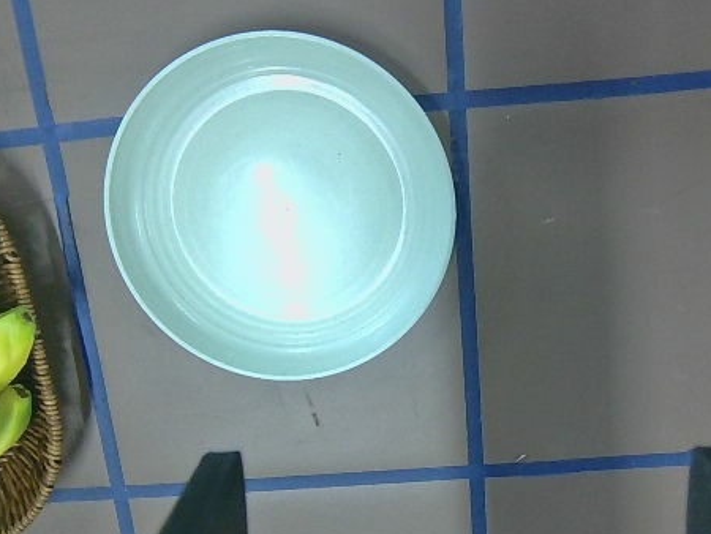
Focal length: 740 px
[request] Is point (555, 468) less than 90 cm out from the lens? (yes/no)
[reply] Yes.
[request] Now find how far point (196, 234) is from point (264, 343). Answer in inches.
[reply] About 3.0 in.
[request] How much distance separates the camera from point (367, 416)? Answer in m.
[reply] It's roughly 0.469 m from the lens.
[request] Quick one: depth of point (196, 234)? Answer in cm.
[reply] The depth is 44.0 cm.
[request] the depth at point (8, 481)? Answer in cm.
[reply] It's about 47.9 cm away.
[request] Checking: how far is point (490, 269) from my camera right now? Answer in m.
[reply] Point (490, 269) sits about 0.439 m away.
